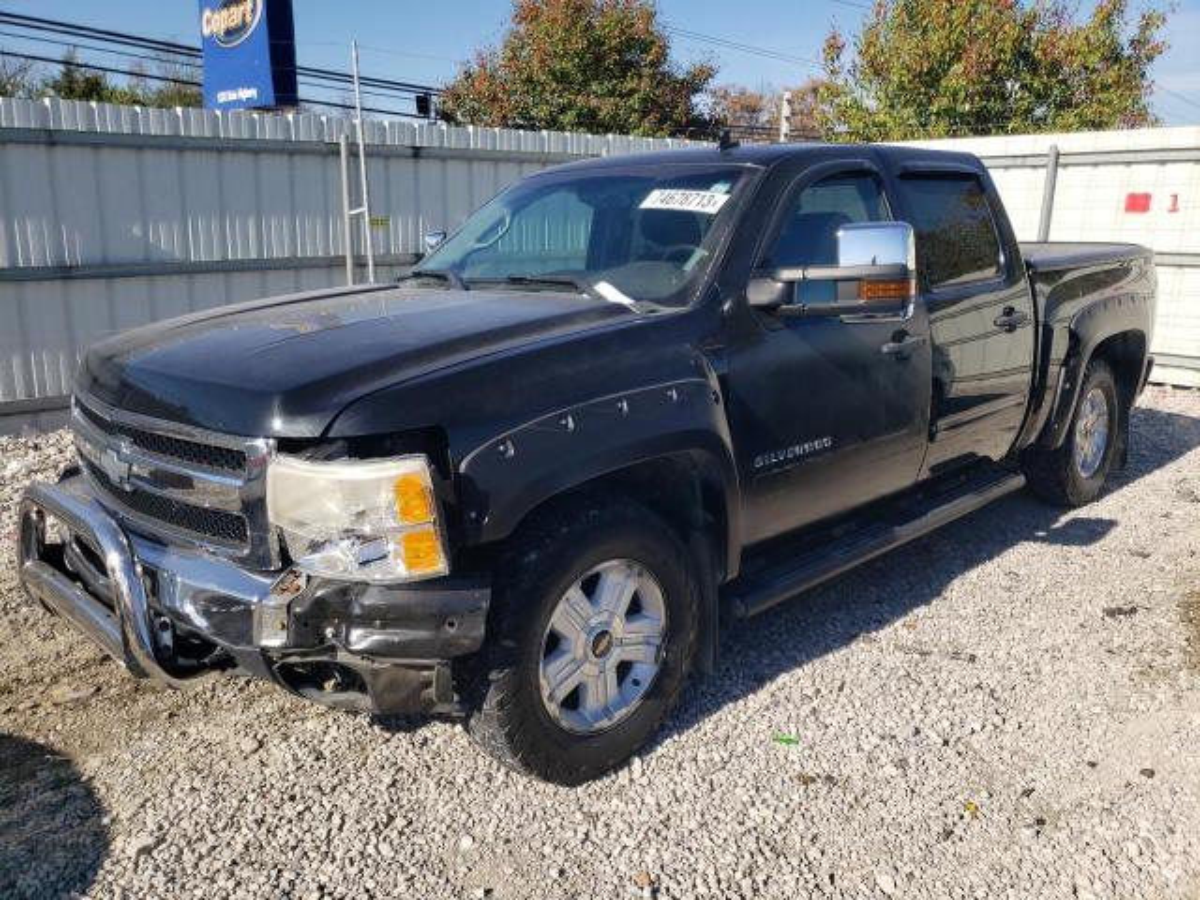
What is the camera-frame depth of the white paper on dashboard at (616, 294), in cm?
354.5
